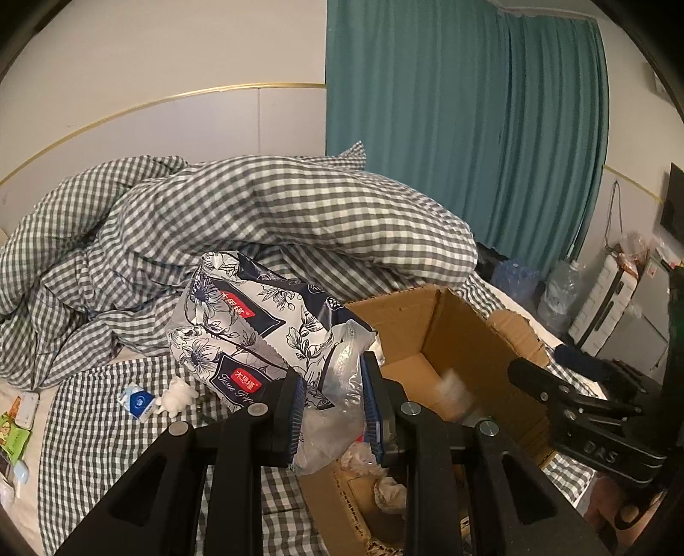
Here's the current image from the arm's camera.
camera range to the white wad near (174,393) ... 34 centimetres
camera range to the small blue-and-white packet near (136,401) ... 33 centimetres
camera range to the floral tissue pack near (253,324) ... 12 centimetres
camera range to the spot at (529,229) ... 170 centimetres
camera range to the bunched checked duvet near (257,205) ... 37 centimetres
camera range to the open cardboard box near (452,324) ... 37 centimetres
